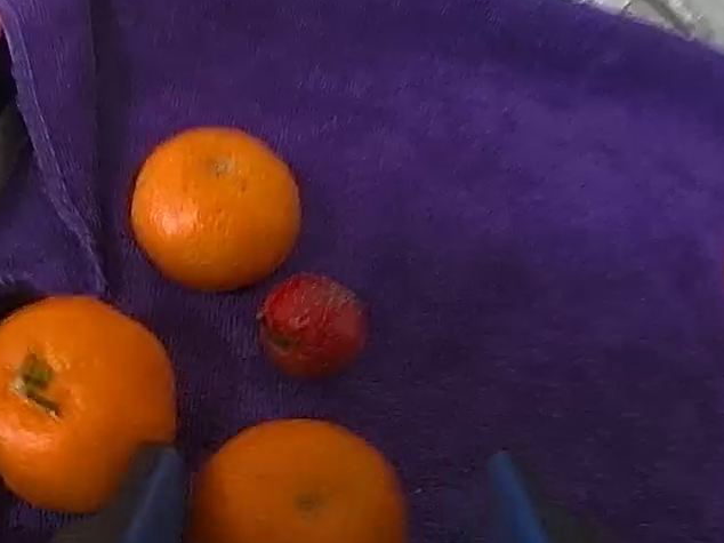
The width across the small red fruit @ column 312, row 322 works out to 0.9 in.
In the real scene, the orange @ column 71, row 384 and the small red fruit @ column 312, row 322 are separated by 2.2 in, point to point.
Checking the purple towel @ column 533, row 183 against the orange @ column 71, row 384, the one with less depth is the orange.
